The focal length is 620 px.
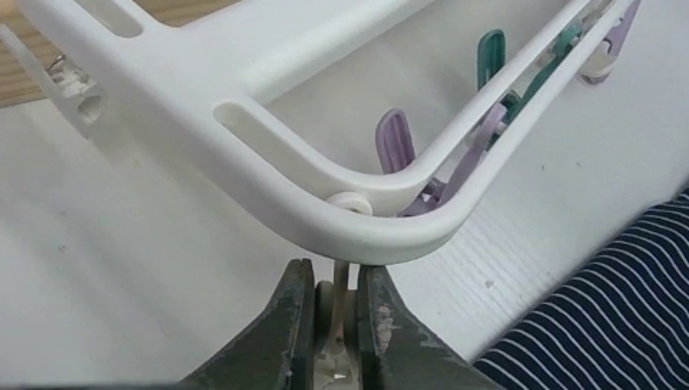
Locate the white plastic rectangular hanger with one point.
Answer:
(189, 78)

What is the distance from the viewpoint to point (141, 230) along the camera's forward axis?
0.239 meters

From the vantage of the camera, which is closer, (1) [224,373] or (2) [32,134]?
(1) [224,373]

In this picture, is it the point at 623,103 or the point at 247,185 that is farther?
the point at 623,103

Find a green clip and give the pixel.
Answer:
[490, 56]

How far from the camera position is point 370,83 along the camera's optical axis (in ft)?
0.967

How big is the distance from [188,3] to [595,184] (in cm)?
20.6

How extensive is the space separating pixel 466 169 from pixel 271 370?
0.080 metres

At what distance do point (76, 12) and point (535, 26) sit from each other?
26.7 cm

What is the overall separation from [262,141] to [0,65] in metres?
0.145

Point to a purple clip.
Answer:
[397,135]

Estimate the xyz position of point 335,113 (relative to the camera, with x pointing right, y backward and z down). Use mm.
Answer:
(-4, -283, -37)

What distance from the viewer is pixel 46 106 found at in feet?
0.820

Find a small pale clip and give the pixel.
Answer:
(341,333)

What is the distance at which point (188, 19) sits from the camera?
0.243 m

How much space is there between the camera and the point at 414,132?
291 mm

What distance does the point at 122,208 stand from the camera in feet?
0.789

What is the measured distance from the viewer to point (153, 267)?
0.234m

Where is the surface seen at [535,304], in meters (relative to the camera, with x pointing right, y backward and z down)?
(0.082, -0.268, 0.047)

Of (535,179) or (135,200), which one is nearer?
(135,200)

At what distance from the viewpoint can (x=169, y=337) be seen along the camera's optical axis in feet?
0.740
